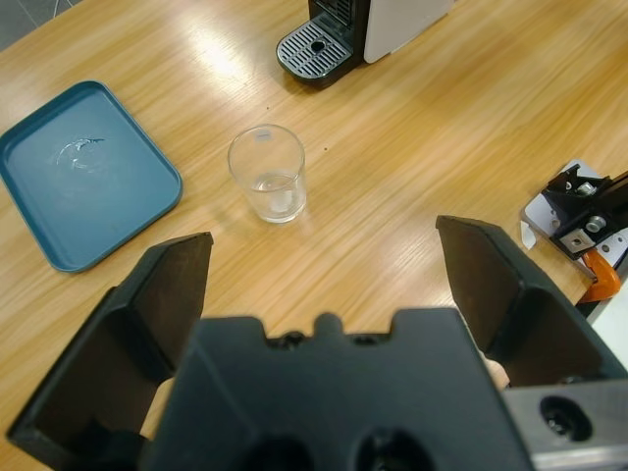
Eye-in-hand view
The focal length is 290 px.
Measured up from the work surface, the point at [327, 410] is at 27.4 cm.
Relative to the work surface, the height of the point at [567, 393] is 26.9 cm.
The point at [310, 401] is 27.3 cm above the work surface.
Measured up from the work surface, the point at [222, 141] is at 0.0 cm.
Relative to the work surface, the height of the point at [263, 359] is 26.8 cm.
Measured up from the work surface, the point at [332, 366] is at 26.9 cm.
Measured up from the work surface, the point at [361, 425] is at 27.5 cm.
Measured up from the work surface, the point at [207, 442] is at 27.6 cm.
